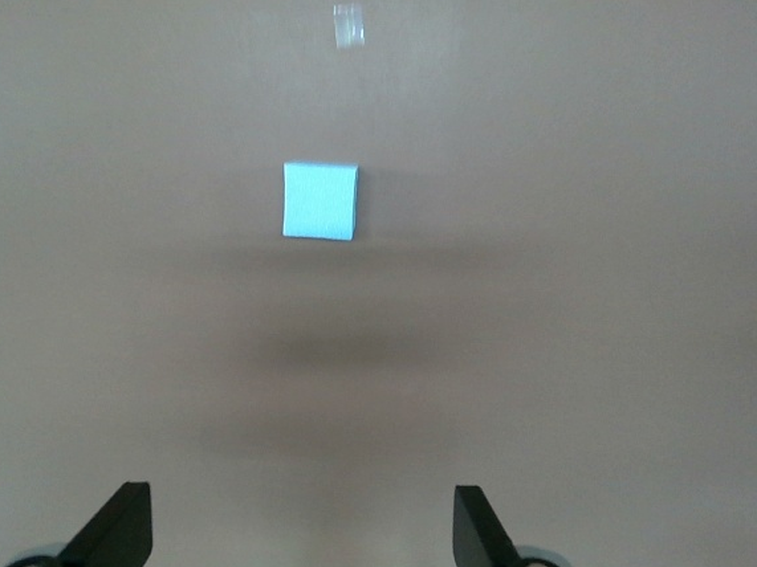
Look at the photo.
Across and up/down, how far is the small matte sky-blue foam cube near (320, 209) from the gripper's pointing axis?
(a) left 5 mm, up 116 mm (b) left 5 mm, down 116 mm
a

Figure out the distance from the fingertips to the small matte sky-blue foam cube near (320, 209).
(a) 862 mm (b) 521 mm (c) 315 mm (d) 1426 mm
c

